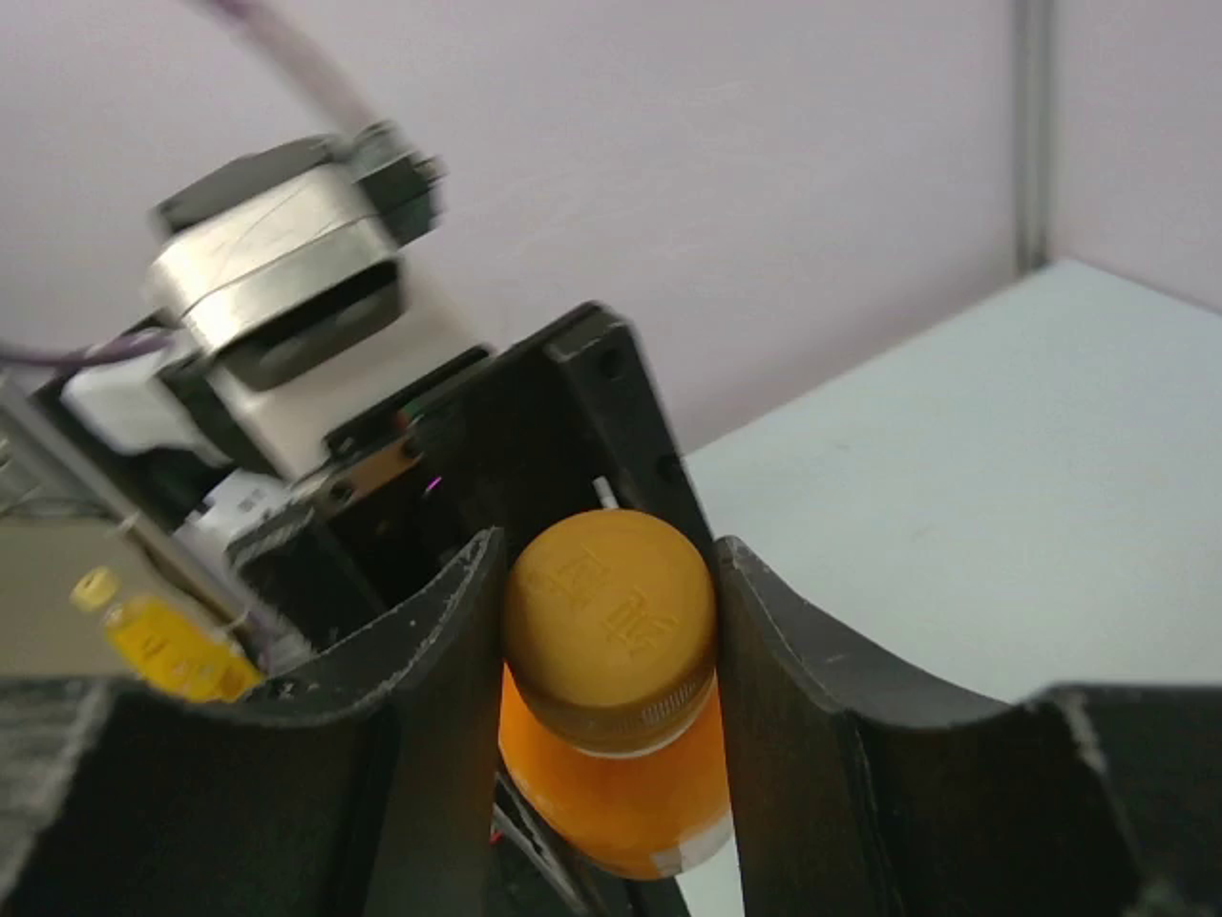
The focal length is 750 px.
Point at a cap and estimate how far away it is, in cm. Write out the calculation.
Location: (608, 597)
Edges: (610, 511), (610, 753)
Apparent size = 753 - 511 = 242 px
Real size ≈ 4.4 cm
Depth = focal length × real size / apparent size = 750 × 4.4 / 242 = 13.6 cm
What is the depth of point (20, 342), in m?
0.618
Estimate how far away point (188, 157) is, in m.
0.589
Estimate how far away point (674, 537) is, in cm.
14.1
